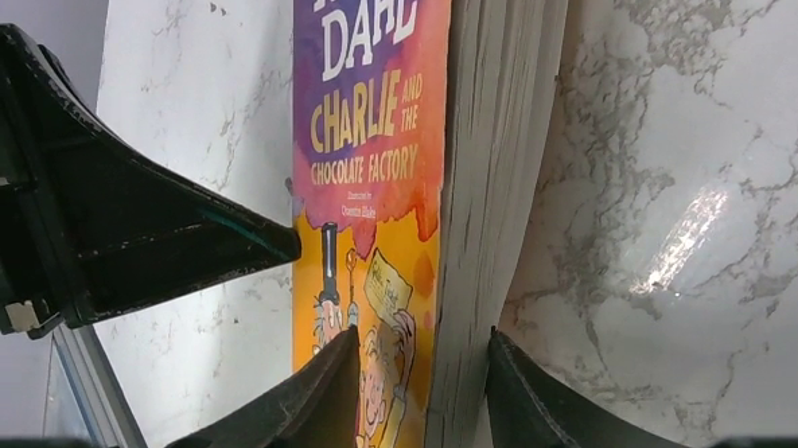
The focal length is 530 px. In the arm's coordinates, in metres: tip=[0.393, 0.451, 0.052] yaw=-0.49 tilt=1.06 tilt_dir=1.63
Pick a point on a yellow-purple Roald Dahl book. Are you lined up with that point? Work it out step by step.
Yellow-purple Roald Dahl book: pixel (372, 6)
Going straight down, the gripper lands at: (421, 343)
Error right in the image ≈ -0.017 m
Error up in the image ≈ 0.100 m
Image right, in the arm's axes = (cos(yaw), sin(yaw)) = (cos(-0.49), sin(-0.49)) = (0.882, -0.471)
Image up, in the arm's axes = (-sin(yaw), cos(yaw)) = (0.471, 0.882)
Move = error right × image right + error up × image up = -0.017 × (0.882, -0.471) + 0.100 × (0.471, 0.882) = (0.032, 0.096) m
Target = tip + move = (0.393, 0.451) + (0.032, 0.096) = (0.425, 0.547) m
Distance to move = √(0.032² + 0.096²) = 0.101 m
Lined up (within 0.02 m)? 0.101 ≥ 0.02, so no
